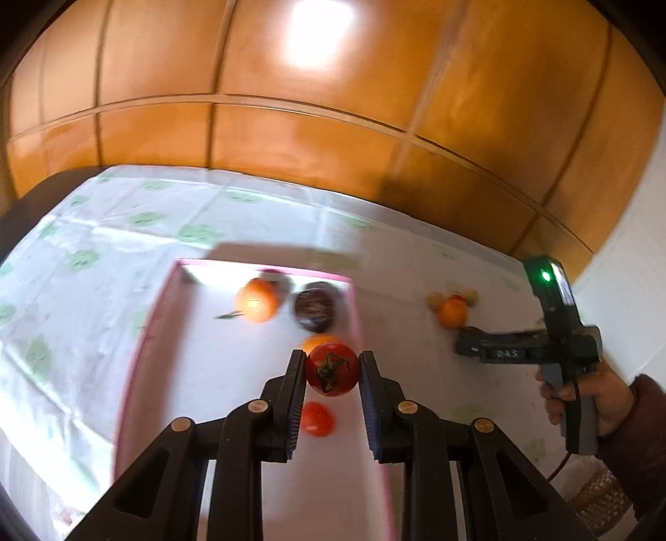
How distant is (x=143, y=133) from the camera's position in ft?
1.248

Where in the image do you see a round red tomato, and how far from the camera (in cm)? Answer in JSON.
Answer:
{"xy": [332, 368], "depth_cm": 10.7}

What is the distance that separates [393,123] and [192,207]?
0.374 meters

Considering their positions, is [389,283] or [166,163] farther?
[166,163]

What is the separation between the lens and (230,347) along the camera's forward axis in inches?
8.34

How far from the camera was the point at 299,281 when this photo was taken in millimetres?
265

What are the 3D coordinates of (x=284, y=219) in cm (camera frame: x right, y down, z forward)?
(-7.0, -10.6, 36.9)

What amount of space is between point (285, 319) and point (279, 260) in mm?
89

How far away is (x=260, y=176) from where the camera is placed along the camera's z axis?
18.48 inches

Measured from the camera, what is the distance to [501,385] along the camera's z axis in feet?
0.870

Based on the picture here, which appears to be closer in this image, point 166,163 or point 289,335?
point 289,335

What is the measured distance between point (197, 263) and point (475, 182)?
52.5 centimetres

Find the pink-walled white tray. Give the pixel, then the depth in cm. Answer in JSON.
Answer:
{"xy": [142, 354], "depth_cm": 16.0}

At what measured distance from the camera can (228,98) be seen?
35.4 cm

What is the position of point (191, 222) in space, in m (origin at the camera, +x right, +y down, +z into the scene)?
(-0.198, -0.097, 0.314)

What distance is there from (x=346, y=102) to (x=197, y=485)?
0.503m

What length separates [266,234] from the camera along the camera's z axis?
0.334m

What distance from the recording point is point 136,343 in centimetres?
18.5

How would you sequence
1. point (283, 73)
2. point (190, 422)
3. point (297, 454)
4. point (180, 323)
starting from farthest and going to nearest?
point (283, 73), point (180, 323), point (297, 454), point (190, 422)

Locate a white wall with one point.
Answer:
(641,258)
